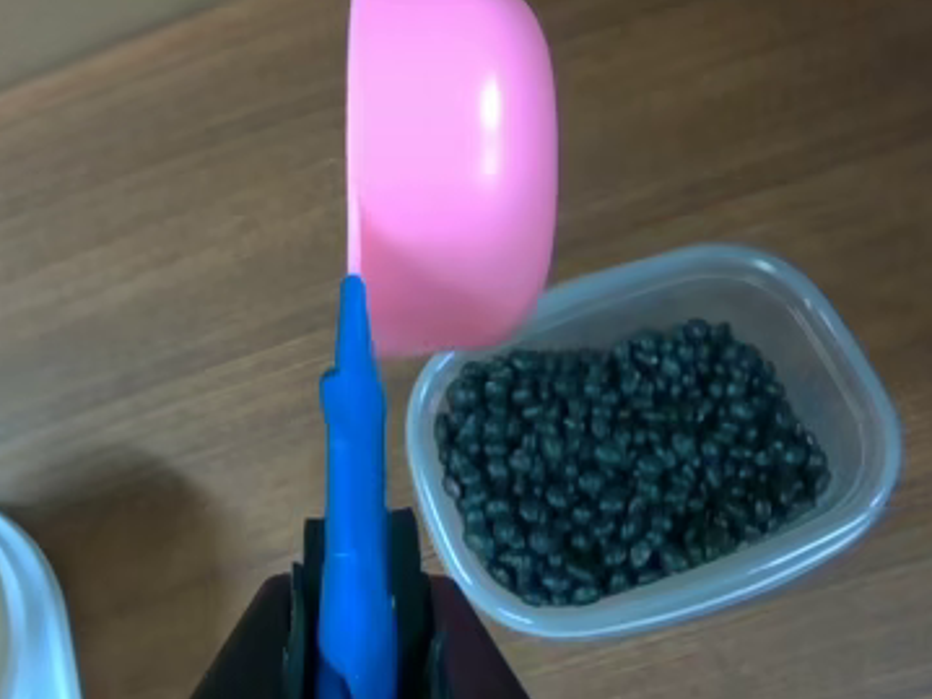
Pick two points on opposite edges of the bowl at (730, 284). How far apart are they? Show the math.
Actual span ≈ 12.2 cm
Edge pixels: (596, 273), (707, 608)
Span in the image = √((707 - 596)² + (608 - 273)²) = 353 px
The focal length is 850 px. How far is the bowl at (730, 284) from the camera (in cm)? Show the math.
Depth = focal length · actual span / span in the image = 850 · 12.2 / 353 = 29.4 cm
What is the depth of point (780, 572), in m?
0.273
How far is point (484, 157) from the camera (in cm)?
12.7
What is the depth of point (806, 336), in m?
0.303
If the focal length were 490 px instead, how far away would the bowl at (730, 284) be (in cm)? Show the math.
Depth = focal length · actual span / span in the image = 490 · 12.2 / 353 = 16.9 cm
